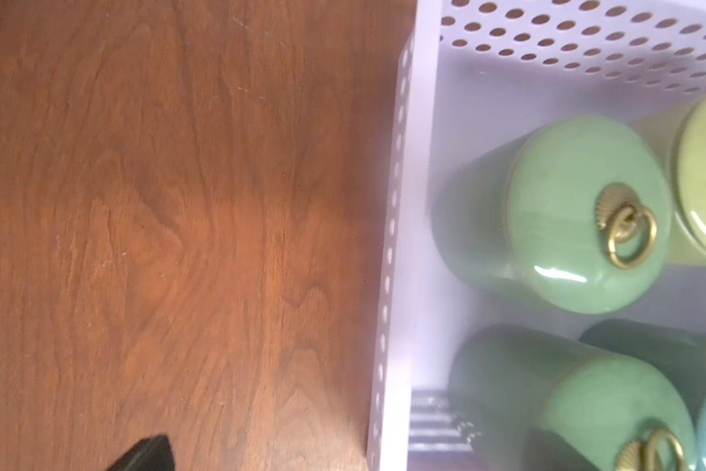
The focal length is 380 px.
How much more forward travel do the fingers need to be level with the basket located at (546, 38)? ~18.0 cm.
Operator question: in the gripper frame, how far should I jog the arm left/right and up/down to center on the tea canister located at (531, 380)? Right 8.1 cm; down 4.7 cm.
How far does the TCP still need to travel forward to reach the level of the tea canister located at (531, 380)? ~6.2 cm.
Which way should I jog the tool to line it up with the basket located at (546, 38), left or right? Right.
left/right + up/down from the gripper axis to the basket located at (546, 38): Right 11.3 cm; up 8.0 cm.
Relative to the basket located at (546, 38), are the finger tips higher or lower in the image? Lower.
